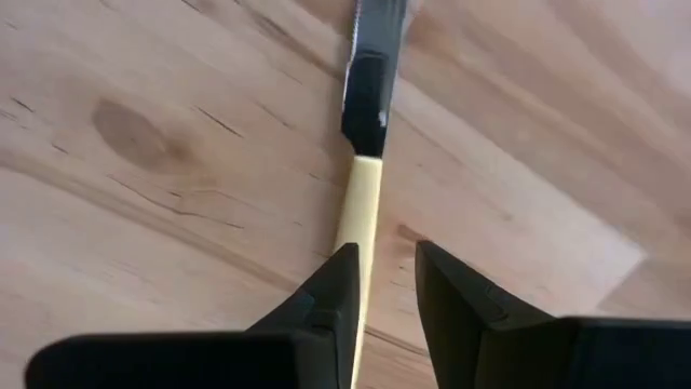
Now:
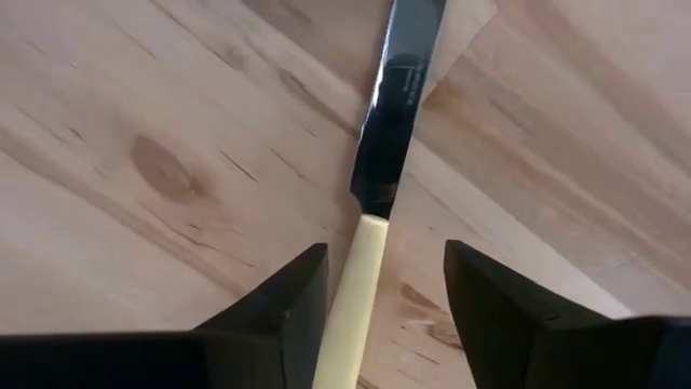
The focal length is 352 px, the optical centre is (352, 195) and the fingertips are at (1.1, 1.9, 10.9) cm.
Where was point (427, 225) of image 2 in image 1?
[417, 162]
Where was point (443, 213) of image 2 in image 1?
[432, 149]
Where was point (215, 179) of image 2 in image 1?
[195, 140]
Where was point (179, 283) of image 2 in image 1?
[164, 260]
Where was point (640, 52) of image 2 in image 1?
out of view
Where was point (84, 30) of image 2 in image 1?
out of view
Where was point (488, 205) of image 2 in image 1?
[472, 137]
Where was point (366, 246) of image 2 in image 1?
[363, 188]
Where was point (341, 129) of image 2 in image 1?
[324, 72]
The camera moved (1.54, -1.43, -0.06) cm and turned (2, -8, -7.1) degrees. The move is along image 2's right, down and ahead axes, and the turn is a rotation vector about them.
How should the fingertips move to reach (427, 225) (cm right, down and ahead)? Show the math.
In image 1: (417, 162)
Lens distortion: small
Corrected for the turn = (417, 162) rotated by (-2, 8, 7.1) degrees = (472, 185)
Shift in x = 472 - 427 = 45 px
Pixels from centre = 472 - 352 = 120 px
Depth = (focal length * move right - pixels from centre * move ahead) / shift = (352 * 1.54 - 120 * (-0.06)) / 45 = (542.08 - (-7.2)) / 45 = 549.28 / 45 = 12.2 cm
Right of the camera = (x - centre x) * depth / focal length = (427 - 352) * 12.2 / 352 = 2.6 cm
Down from the camera = (y - centre y) * depth / focal length = (225 - 195) * 12.2 / 352 = 1.0 cm
From the fingertips = (right, down, depth) - fingertips = (2.6, 1.0, 12.2) - (1.1, 1.9, 10.9) = (1.5, -0.9, 1.3) cm
Between the fingers? maybe
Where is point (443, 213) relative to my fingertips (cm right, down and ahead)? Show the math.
In image 1: (432, 149)
Lens distortion: small
Corrected for the turn = (432, 149) rotated by (-2, 8, 7.1) degrees = (490, 173)
Shift in x = 490 - 443 = 47 px
Pixels from centre = 490 - 352 = 138 px
Depth = (focal length * move right - pixels from centre * move ahead) / shift = (352 * 1.54 - 138 * (-0.06)) / 47 = (542.08 - (-8.28)) / 47 = 550.36 / 47 = 11.7 cm
Right of the camera = (x - centre x) * depth / focal length = (443 - 352) * 11.7 / 352 = 3.0 cm
Down from the camera = (y - centre y) * depth / focal length = (213 - 195) * 11.7 / 352 = 0.6 cm
From the fingertips = (right, down, depth) - fingertips = (3.0, 0.6, 11.7) - (1.1, 1.9, 10.9) = (1.9, -1.3, 0.8) cm
Between the fingers? maybe
